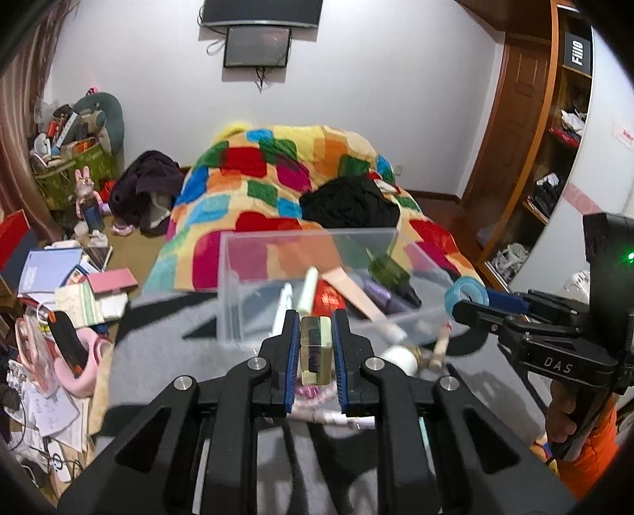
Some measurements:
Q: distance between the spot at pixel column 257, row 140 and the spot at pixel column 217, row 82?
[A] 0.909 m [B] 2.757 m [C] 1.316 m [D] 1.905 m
[A] 0.909 m
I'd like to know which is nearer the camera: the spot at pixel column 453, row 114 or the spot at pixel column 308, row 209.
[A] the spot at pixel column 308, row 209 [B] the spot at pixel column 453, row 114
[A] the spot at pixel column 308, row 209
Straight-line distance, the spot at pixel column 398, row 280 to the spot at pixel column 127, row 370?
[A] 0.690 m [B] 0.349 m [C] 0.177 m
[B] 0.349 m
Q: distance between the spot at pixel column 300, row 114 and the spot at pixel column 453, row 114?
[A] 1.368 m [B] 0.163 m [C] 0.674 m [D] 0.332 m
[A] 1.368 m
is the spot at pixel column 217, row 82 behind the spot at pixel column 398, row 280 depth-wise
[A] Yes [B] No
[A] Yes
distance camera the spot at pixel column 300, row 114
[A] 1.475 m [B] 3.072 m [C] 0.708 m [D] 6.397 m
[A] 1.475 m
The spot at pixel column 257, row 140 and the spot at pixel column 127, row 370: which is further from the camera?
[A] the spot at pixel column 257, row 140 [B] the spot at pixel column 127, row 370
[A] the spot at pixel column 257, row 140
